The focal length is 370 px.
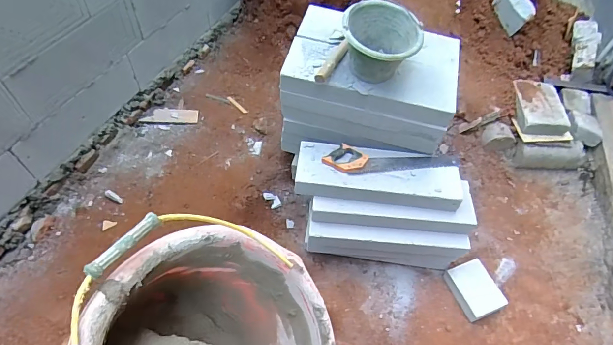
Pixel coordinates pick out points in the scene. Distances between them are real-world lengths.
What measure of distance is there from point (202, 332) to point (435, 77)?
1110mm

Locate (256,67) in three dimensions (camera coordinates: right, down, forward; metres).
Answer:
(-0.272, -0.572, 2.061)

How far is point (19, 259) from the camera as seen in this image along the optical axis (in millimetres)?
1349

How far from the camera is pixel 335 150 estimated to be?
138.7cm

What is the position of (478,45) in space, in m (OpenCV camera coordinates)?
(0.905, -0.665, 1.983)

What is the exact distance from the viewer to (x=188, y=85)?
6.444 ft

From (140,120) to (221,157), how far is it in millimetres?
446

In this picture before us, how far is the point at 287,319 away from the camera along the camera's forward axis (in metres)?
0.50

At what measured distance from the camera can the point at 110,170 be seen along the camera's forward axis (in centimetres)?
161.7

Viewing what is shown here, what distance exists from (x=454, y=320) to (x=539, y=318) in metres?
0.33

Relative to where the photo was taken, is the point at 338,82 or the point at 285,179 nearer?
the point at 338,82

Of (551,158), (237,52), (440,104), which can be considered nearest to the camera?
(440,104)

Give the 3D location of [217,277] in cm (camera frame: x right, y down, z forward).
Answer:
(-12.5, 14.8, 51.8)

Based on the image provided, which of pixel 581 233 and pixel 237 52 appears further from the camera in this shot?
pixel 237 52

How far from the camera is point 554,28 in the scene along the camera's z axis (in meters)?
2.13

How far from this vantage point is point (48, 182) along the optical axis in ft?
4.83

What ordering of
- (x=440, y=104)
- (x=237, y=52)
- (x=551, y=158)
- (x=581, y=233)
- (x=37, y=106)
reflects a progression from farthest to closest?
(x=237, y=52) > (x=551, y=158) > (x=581, y=233) > (x=37, y=106) > (x=440, y=104)

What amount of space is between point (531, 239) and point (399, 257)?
60.7cm

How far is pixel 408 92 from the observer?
4.067 feet

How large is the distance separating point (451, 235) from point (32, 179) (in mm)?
1578

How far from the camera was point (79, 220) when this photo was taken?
4.740ft

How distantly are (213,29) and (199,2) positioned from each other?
198 mm

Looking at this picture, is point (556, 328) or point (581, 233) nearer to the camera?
point (556, 328)
